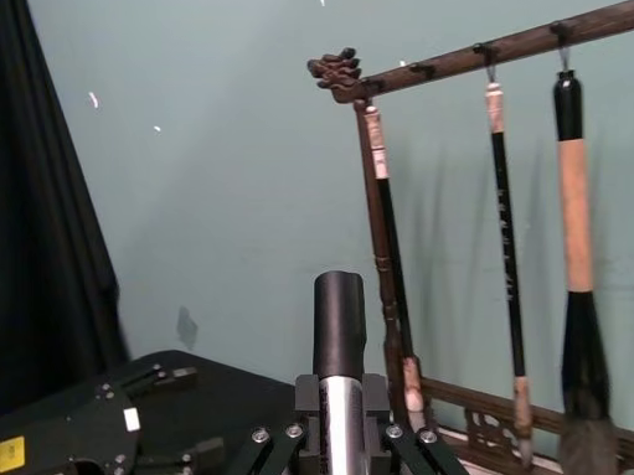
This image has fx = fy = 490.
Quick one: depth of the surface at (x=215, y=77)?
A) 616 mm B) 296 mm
A
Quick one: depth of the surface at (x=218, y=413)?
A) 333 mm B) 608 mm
B
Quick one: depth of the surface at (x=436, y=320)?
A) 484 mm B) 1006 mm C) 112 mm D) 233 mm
A
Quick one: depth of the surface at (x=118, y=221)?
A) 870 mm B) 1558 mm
A
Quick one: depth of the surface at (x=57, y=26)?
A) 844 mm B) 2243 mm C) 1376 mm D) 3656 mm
A
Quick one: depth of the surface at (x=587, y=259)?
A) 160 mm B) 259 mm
B
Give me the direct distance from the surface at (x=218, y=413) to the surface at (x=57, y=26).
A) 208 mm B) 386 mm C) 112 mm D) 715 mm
D
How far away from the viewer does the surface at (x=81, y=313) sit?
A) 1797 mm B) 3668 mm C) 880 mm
C
